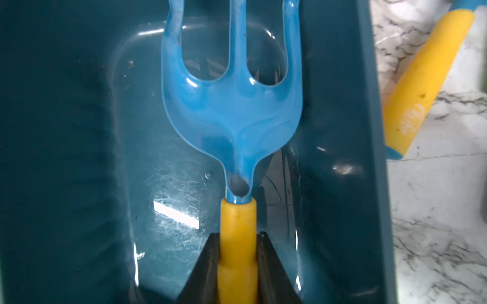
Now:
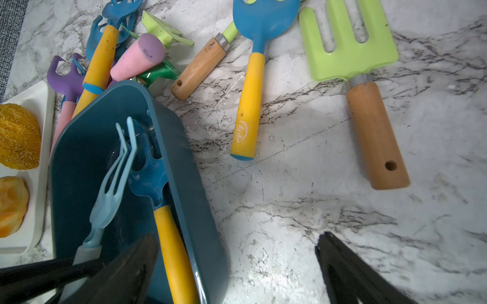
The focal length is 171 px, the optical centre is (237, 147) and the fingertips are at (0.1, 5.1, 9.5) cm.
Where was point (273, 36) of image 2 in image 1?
out of view
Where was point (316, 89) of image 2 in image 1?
[476, 103]
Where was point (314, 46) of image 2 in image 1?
out of view
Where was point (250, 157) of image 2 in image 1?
[401, 158]
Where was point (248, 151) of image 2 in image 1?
[405, 149]
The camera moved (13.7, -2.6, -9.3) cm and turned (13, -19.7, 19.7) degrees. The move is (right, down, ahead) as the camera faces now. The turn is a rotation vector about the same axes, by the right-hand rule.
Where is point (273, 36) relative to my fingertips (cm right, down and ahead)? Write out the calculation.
In image 1: out of view, so can't triangulate
Depth by eye ≈ 18.2 cm
Right of the camera ≈ 3.8 cm
Down from the camera ≈ -11.0 cm
From the fingertips = (right, down, depth) - fingertips = (3.8, -11.0, 18.2) - (0.1, 5.1, 9.5) = (3.7, -16.1, 8.7) cm
If I closed now, would that point be between the fingertips? no
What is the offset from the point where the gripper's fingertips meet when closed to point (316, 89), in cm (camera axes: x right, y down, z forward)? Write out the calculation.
In image 1: (476, 103)
Lens distortion: small
Corrected for the turn = (476, 103) rotated by (-13, 19.7, -19.7) degrees = (685, -26)
Parallax in x = 685 - 316 = 369 px
Pixels from centre = 685 - 237 = 448 px
Depth = (focal length · move right - pixels from centre · move ahead) / parallax = (171 · 13.7 - 448 · (-9.3)) / 369 = (2342.7 - (-4166.4)) / 369 = 6509.1 / 369 = 17.6 cm
Right of the camera ≈ 8.2 cm
Down from the camera ≈ -5.6 cm
From the fingertips = (right, down, depth) - fingertips = (8.2, -5.6, 17.6) - (0.1, 5.1, 9.5) = (8.1, -10.7, 8.1) cm
If I closed now, would that point be between the fingertips? no
